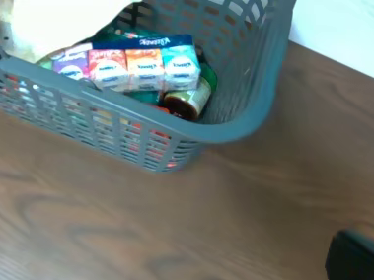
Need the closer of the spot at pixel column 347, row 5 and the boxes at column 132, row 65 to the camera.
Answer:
The boxes at column 132, row 65, I think.
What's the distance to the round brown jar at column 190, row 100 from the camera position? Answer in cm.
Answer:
I'd say 52.4 cm.
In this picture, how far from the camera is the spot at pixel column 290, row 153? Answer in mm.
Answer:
Estimated at 633 mm.
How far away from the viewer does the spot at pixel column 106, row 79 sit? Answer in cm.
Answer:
45.6 cm or so.
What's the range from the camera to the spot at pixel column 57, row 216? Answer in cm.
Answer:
About 50.8 cm from the camera.
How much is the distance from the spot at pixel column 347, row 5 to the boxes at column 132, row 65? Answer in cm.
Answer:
About 44.9 cm.
